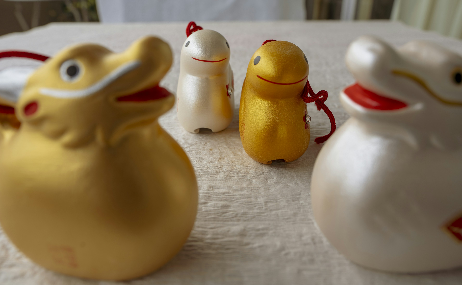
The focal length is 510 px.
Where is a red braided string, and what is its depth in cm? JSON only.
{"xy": [319, 105], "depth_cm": 22.4}
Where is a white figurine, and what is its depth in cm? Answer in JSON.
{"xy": [205, 81], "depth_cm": 23.2}
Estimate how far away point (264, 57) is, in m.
0.200
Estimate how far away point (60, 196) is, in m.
0.148
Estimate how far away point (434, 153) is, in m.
0.151
